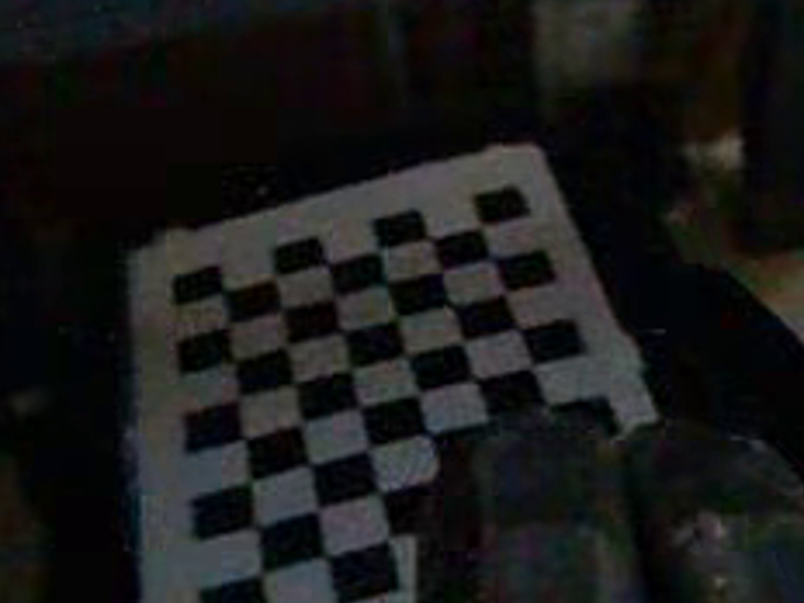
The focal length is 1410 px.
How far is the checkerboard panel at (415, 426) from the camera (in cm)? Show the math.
Actual size: about 28.3 cm
Edge pixels: (131, 504), (642, 364)
Size in pixels = sqrt((642 - 131)^2 + (504 - 364)^2) = 530 px
Depth = focal length * actual size / size in pixels = 1410 * 28.3 / 530 = 75.3 cm
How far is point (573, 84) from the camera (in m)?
1.17
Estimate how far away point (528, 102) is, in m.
1.17
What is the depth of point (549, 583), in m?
0.07
